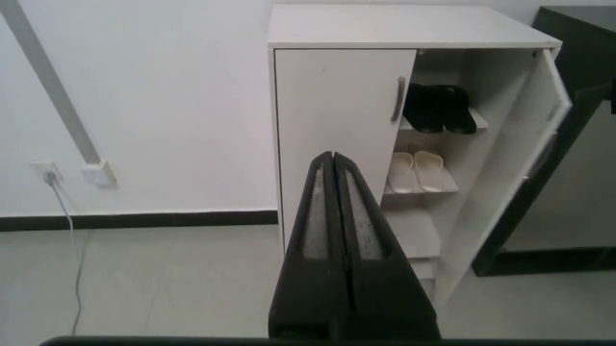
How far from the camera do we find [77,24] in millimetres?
692

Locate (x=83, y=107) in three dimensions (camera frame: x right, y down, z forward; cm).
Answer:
(-57.8, -18.1, 81.5)

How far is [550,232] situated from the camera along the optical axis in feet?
2.857

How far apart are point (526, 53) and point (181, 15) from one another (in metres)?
0.698

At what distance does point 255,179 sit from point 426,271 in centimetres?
61.2

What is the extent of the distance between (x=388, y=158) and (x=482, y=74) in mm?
310

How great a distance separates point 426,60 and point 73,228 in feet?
4.095

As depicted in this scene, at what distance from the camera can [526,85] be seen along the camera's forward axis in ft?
1.856

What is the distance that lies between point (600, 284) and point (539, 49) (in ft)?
3.032

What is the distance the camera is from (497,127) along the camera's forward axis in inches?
25.77

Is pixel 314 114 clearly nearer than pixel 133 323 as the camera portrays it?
Yes

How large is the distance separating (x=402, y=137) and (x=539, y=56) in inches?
16.56

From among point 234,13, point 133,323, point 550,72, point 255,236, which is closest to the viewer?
point 550,72

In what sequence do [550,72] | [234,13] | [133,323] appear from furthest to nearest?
[133,323]
[234,13]
[550,72]

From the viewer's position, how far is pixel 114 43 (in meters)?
0.720

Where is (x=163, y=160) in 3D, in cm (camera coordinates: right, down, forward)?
(-42.4, -5.0, 93.5)

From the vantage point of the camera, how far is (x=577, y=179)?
73.7 centimetres

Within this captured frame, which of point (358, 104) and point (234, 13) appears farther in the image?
point (234, 13)

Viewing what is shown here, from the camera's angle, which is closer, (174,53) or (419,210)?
(174,53)

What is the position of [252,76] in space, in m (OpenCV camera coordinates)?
(-0.133, -0.250, 0.785)

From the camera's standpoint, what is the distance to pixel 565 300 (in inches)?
38.23

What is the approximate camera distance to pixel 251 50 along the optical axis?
0.745 m

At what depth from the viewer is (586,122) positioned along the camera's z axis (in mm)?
628
